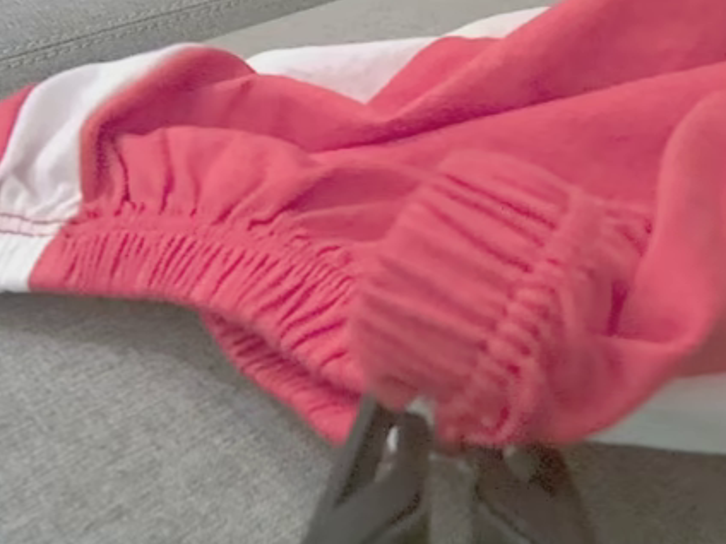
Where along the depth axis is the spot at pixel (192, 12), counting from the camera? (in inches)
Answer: About 20.0 in
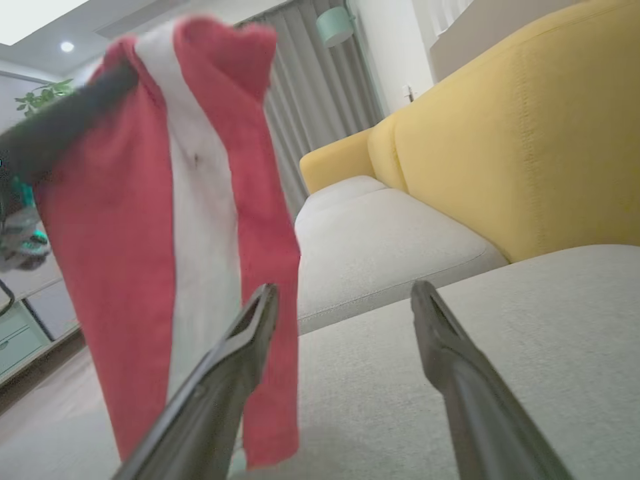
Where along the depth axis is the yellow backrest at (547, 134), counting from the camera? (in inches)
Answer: About 19.3 in
